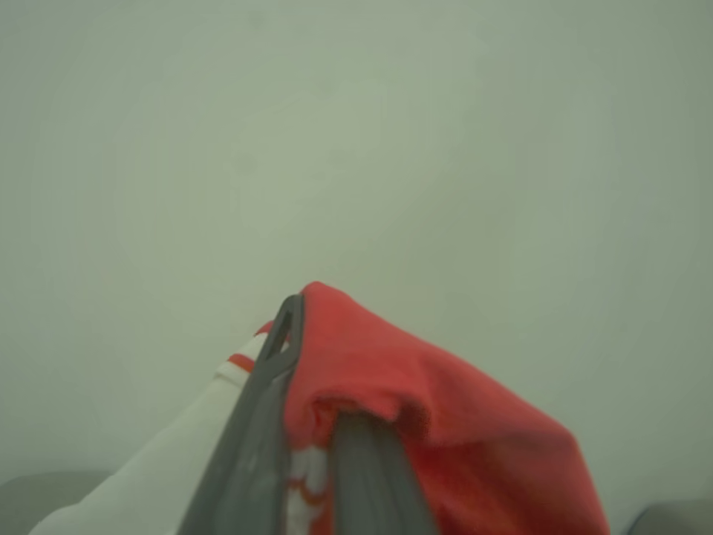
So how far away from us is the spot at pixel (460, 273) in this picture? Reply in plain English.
Estimated at 57.8cm.
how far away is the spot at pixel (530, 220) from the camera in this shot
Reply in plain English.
Depth: 58.8cm.
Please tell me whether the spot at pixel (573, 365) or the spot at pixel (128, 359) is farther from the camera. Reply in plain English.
It's the spot at pixel (573, 365).
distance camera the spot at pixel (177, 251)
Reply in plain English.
48.1cm or so.
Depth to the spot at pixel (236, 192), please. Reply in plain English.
The spot at pixel (236, 192) sits about 47.9cm away.
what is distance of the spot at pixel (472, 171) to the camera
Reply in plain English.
The camera is 55.2cm from the spot at pixel (472, 171).
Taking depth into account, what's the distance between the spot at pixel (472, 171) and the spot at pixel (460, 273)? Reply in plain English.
Estimated: 15.1cm.
